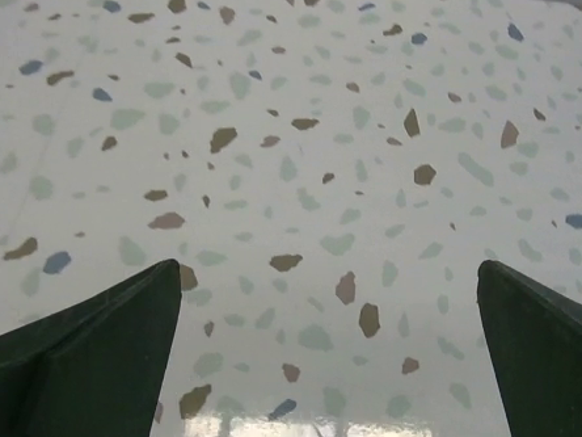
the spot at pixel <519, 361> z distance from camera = 11.3 cm
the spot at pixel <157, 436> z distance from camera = 26.5 cm
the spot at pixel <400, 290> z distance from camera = 30.8 cm
